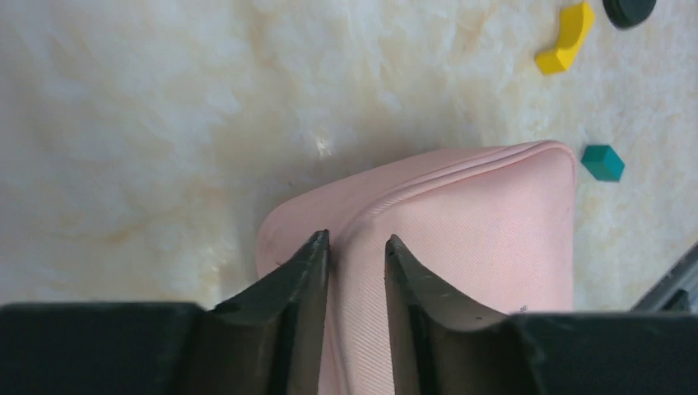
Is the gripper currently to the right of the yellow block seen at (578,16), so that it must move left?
No
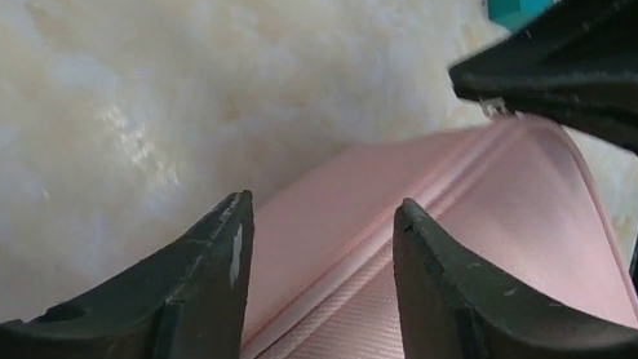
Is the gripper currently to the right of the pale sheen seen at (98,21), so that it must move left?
Yes
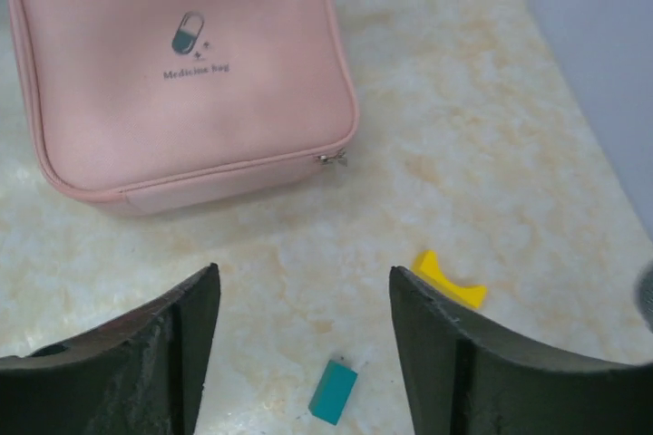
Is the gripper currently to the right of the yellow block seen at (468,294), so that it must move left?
No
